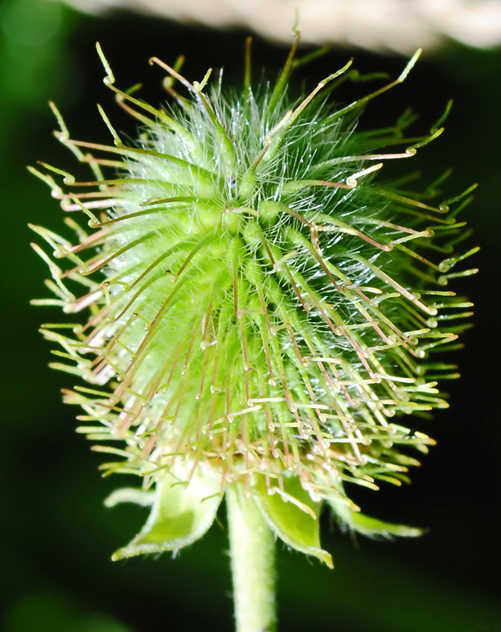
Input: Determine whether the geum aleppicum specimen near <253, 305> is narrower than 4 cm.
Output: Yes
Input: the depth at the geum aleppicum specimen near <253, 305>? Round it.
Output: 4 cm
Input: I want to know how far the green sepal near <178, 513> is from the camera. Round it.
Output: 4 cm
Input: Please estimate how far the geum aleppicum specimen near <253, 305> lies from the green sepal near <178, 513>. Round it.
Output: 1 cm
